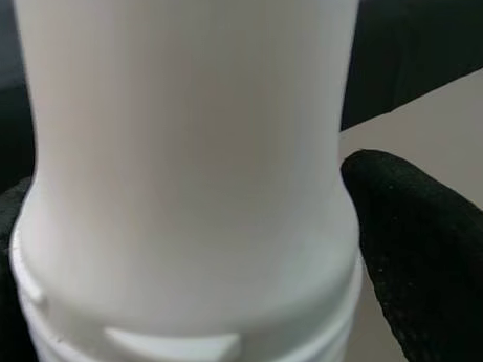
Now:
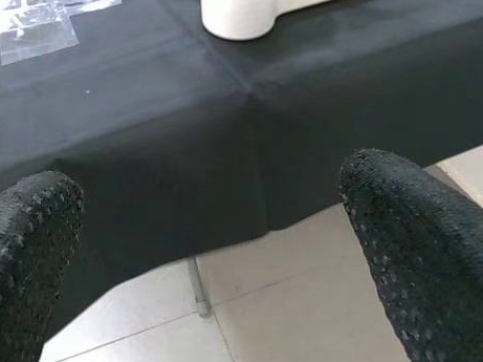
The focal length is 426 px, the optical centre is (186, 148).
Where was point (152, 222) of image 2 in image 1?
hidden
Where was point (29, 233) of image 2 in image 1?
on the gripper
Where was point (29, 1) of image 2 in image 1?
out of view
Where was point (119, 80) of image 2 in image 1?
out of view
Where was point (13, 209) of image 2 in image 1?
on the gripper
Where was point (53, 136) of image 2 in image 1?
out of view
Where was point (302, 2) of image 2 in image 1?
out of view
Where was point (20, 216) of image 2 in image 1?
on the gripper
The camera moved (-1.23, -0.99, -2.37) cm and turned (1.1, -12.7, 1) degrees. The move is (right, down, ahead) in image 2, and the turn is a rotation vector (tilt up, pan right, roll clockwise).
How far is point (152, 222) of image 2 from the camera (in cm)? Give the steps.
Same point in image 1: hidden, so can't triangulate
Depth ≈ 26.9 cm
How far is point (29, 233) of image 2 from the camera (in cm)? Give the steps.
Same point in image 1: it moves with the camera, so can't triangulate
Depth ≈ 7.3 cm
